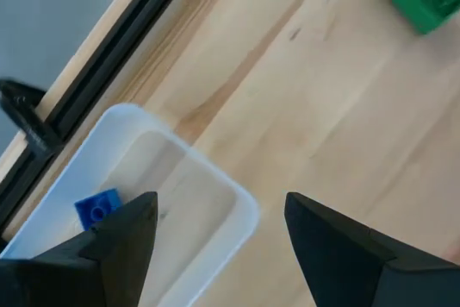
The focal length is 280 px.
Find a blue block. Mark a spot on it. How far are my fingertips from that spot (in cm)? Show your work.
Where the fingertips would meet: at (226, 206), depth: about 11.0 cm
Blue block: at (96, 206), depth: about 23.5 cm
Forward = object depth - fingertip depth = 23.5 - 11.0 = 12.5 cm
Right of the fingertips: about -9.8 cm
Down from the fingertips: about 2.2 cm
Straight-line distance = sqrt(forward^2 + right^2 + down^2) = sqrt(12.5^2 + (-9.8)^2 + 2.2^2) = 16.0 cm
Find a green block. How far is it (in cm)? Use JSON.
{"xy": [421, 15], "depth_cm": 22.1}
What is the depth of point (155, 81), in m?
0.253
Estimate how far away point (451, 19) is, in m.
0.231
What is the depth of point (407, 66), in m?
0.234
